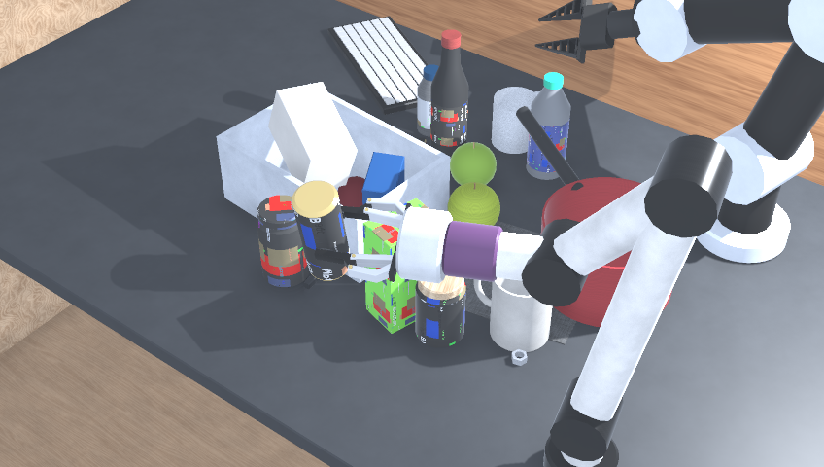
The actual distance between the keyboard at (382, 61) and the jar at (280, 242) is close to 0.62 m.
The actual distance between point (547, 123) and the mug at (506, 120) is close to 0.10 m.
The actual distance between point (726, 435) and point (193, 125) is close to 1.04 m.
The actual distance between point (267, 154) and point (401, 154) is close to 0.23 m.
